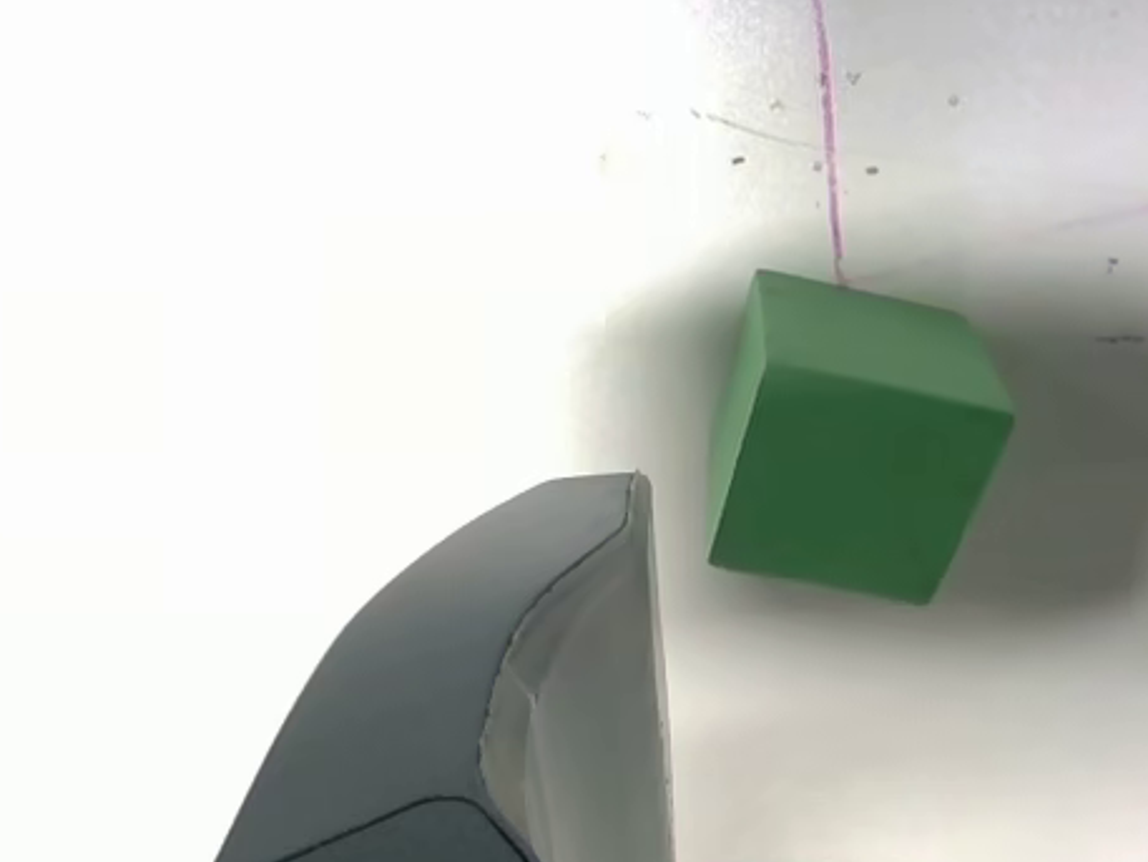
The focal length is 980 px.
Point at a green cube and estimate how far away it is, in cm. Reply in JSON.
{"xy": [852, 433], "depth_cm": 15.2}
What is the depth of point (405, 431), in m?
0.201
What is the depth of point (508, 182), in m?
0.171
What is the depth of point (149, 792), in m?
0.276
